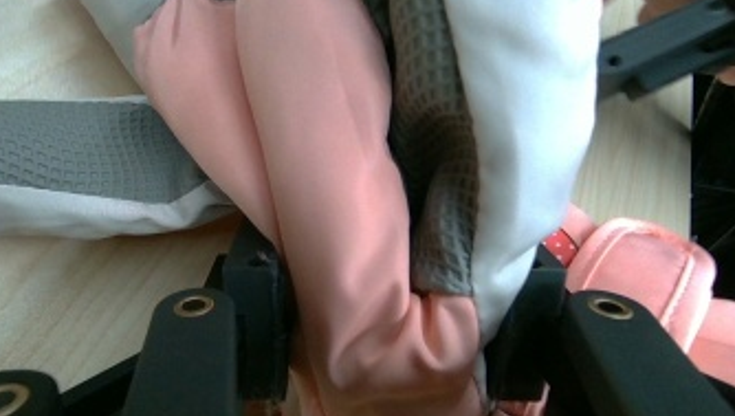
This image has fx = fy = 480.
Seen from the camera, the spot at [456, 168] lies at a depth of 68 millimetres.
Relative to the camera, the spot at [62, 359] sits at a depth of 94 millimetres.
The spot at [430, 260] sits 72 millimetres from the camera.
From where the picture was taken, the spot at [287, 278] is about 77 millimetres away.
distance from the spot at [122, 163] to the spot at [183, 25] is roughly 26 millimetres
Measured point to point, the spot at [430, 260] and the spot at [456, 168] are 14 millimetres apart.
